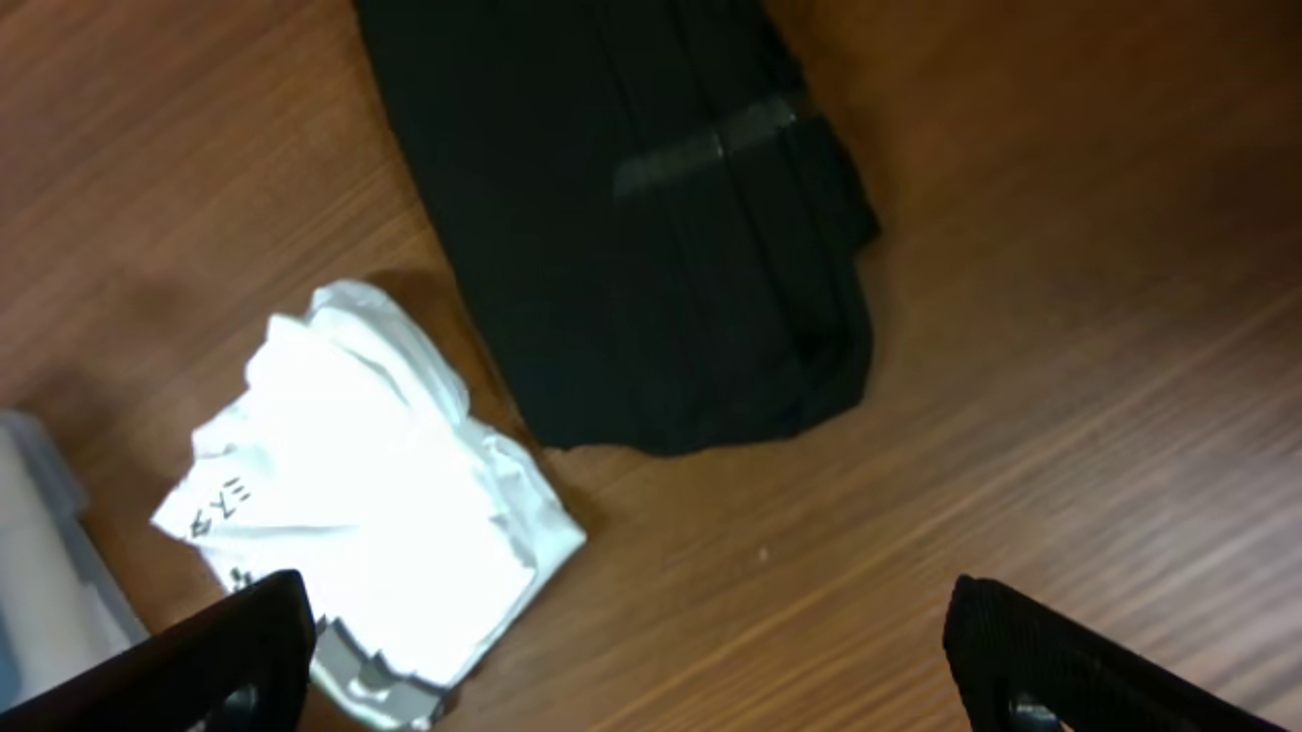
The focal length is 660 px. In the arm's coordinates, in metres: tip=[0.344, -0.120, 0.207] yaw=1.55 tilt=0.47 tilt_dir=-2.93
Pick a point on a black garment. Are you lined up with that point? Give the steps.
Black garment: at (658, 277)
Spot straight below the gripper: (699, 453)
Offset right in the picture ≈ -0.017 m
Offset up in the picture ≈ 0.076 m
Picture right, in the arm's axes = (cos(yaw), sin(yaw)) = (cos(1.55), sin(1.55)) = (0.021, 1.000)
Picture up, in the arm's axes = (-sin(yaw), cos(yaw)) = (-1.000, 0.021)
Move = offset right × picture right + offset up × picture up = -0.017 × (0.021, 1.000) + 0.076 × (-1.000, 0.021) = (-0.076, -0.015) m
New position = tip + move = (0.344, -0.120) + (-0.076, -0.015) = (0.268, -0.135) m
Length of the move = √((-0.076)² + (-0.015)²) = 0.077 m
Lined up (within 0.02 m)? 0.077 ≥ 0.02, so no
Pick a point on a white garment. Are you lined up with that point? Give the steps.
White garment: at (354, 486)
Spot straight below the gripper: (699, 453)
Offset right in the picture ≈ -0.158 m
Offset up in the picture ≈ -0.017 m
Picture right, in the arm's axes = (cos(yaw), sin(yaw)) = (cos(1.55), sin(1.55)) = (0.021, 1.000)
Picture up, in the arm's axes = (-sin(yaw), cos(yaw)) = (-1.000, 0.021)
Move = offset right × picture right + offset up × picture up = -0.158 × (0.021, 1.000) + (-0.017) × (-1.000, 0.021) = (0.014, -0.158) m
New position = tip + move = (0.344, -0.120) + (0.014, -0.158) = (0.358, -0.278) m
Length of the move = √(0.014² + (-0.158)²) = 0.159 m
Lined up (within 0.02 m)? 0.159 ≥ 0.02, so no
